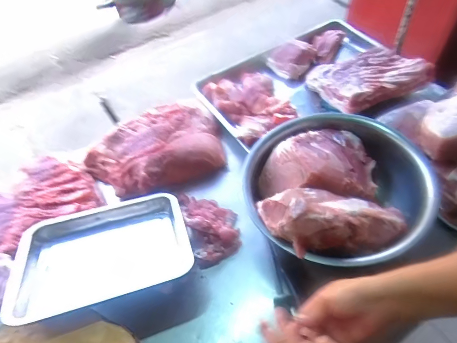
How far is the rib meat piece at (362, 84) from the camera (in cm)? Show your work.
Opposite edges: (319, 96), (429, 62)
Physical size ≈ 32.6 cm
Size in pixels = √((429 - 319)² + (96 - 62)²) = 115 px
Focal length ≈ 340 px
Distance = focal length · physical size / size in pixels = 340 · 32.6 / 115 = 96.4 cm
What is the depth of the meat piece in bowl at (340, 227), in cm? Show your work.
Opposite edges: (265, 225), (402, 214)
Physical size ≈ 25.3 cm
Size in pixels = √((402 - 265)² + (225 - 214)²) = 137 px
Distance = focal length · physical size / size in pixels = 340 · 25.3 / 137 = 62.8 cm
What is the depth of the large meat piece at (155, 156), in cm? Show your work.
Opposite edges: (87, 170), (217, 130)
Physical size ≈ 34.7 cm
Size in pixels = √((217 - 87)² + (170 - 130)²) = 136 px
Distance = focal length · physical size / size in pixels = 340 · 34.7 / 136 = 86.8 cm
